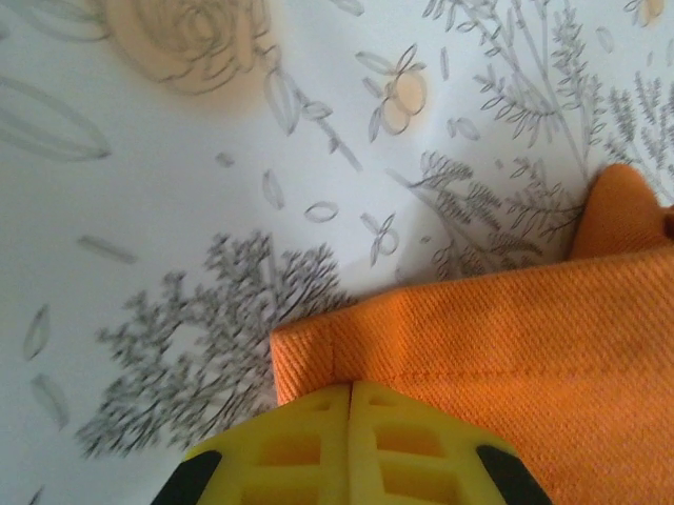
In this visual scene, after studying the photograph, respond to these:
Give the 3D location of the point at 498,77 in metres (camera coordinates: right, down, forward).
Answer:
(0.045, -0.050, 0.115)

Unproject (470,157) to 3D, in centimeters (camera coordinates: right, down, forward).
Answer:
(3.6, -2.6, 11.3)

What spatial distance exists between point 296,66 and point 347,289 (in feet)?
0.163

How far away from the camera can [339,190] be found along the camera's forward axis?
9.2 centimetres

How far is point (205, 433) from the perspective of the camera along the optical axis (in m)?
0.082

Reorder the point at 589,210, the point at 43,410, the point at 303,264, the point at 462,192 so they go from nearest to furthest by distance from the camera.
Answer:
the point at 43,410
the point at 303,264
the point at 462,192
the point at 589,210

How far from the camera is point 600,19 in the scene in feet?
0.455

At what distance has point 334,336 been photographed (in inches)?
3.54

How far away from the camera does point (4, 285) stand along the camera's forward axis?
63mm

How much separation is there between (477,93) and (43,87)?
98 mm

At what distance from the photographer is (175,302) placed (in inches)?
3.00

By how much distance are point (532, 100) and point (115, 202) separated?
0.118 meters

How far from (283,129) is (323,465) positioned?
0.062 m

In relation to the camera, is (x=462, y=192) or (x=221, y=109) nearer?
(x=221, y=109)

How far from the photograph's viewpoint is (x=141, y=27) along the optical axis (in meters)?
0.068

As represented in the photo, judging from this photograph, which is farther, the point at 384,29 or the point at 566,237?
the point at 566,237

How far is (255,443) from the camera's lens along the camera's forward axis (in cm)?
6.8

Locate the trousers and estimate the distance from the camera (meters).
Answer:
(504, 336), 0.100 meters
